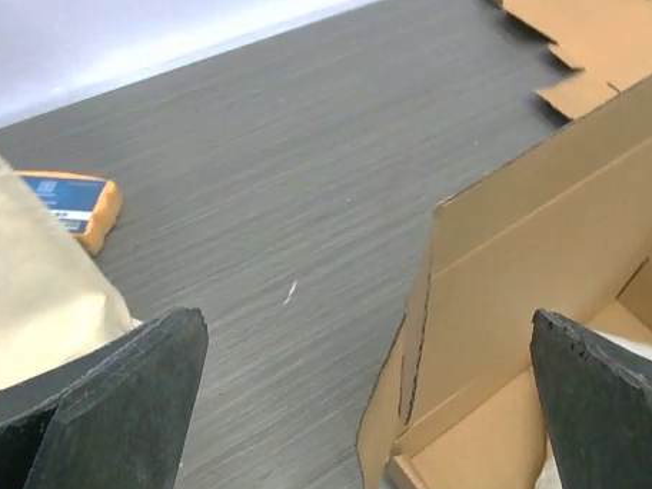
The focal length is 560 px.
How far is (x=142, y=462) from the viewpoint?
0.11 meters

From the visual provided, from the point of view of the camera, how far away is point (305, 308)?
0.48 meters

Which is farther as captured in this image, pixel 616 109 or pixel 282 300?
pixel 282 300

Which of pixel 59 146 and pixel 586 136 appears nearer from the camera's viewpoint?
pixel 586 136

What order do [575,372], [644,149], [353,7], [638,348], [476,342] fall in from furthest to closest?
[353,7]
[638,348]
[476,342]
[644,149]
[575,372]

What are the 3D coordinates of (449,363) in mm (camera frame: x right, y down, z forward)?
(68, 66, 303)

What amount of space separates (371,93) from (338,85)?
39 millimetres

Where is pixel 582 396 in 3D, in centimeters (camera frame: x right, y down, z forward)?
(5.2, 3.1, 10.9)

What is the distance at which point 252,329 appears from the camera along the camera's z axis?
469 mm

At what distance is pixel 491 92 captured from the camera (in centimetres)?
62.2

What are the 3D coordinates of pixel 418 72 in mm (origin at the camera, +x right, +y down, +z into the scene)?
(107, -199, 644)

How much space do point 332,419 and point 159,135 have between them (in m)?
0.35

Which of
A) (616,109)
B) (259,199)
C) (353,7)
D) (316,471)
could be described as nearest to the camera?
(616,109)

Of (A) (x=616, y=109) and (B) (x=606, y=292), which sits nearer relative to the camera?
(A) (x=616, y=109)

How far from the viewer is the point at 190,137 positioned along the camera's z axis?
59.4 cm

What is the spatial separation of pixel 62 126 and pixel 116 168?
0.293 feet

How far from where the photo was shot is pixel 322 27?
694mm

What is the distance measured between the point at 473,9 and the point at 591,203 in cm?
53.7

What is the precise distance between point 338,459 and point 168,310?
0.619 ft

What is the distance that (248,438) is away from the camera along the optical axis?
1.376ft

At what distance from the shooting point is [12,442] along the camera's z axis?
0.07m

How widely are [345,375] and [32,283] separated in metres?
0.23

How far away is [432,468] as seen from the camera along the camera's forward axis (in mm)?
399
